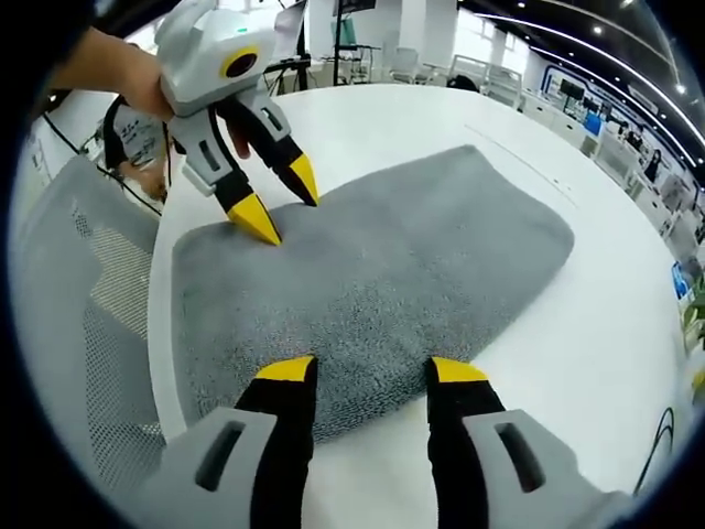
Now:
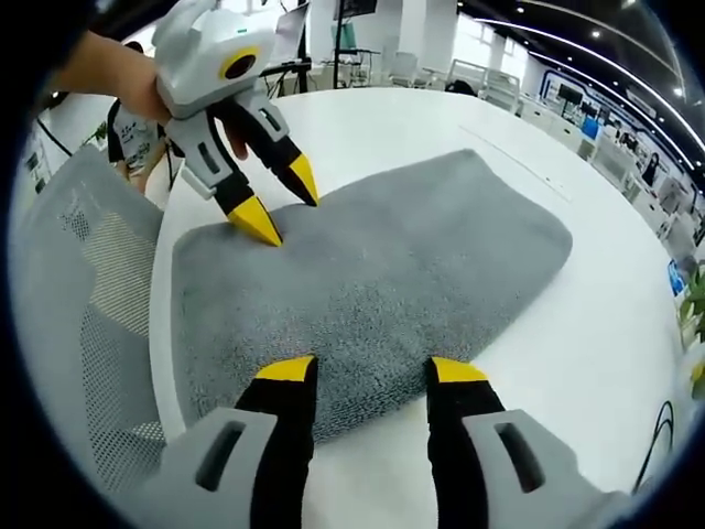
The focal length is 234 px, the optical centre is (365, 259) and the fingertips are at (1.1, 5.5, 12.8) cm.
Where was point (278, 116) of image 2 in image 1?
[279, 115]
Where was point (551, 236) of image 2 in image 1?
[553, 233]
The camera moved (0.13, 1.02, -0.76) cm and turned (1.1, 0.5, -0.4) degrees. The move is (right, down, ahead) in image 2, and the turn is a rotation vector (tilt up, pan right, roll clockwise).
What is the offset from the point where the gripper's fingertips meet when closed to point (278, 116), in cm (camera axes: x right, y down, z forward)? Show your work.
In image 1: (279, 115)
Lens distortion: too large to triangulate
Depth by eye ≈ 15.6 cm
Right of the camera ≈ -7.2 cm
Down from the camera ≈ -11.8 cm
Offset = (right, down, depth) - fingertips = (-7.2, -11.8, 15.6) - (1.1, 5.5, 12.8) = (-8.3, -17.3, 2.8) cm
Between the fingers? no
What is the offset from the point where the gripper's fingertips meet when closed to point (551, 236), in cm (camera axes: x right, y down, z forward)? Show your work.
In image 1: (553, 233)
Lens distortion: too large to triangulate
Depth by eye ≈ 18.5 cm
Right of the camera ≈ 19.4 cm
Down from the camera ≈ -2.4 cm
Offset = (right, down, depth) - fingertips = (19.4, -2.4, 18.5) - (1.1, 5.5, 12.8) = (18.3, -7.9, 5.7) cm
Between the fingers? no
